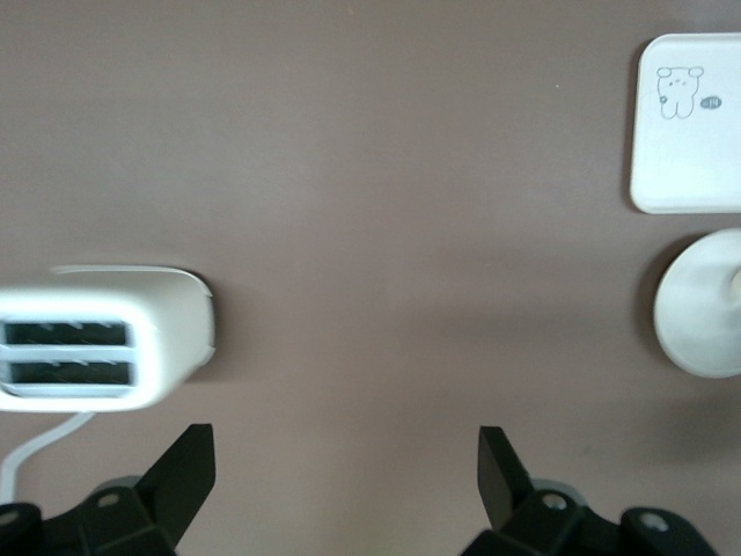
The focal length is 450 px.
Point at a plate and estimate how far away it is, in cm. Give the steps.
Location: (699, 308)
Opposite edges: (697, 240), (697, 375)
Size in the image = 375 - 240 = 135 px
Real size ~ 19.1 cm
Depth = focal length * real size / size in the image = 450 * 19.1 / 135 = 63.7 cm
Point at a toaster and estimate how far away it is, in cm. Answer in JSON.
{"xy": [104, 352], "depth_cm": 49.0}
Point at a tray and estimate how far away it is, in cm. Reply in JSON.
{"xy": [690, 127], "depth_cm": 58.1}
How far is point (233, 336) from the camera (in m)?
0.614
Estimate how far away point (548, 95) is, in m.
0.573
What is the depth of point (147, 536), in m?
0.088
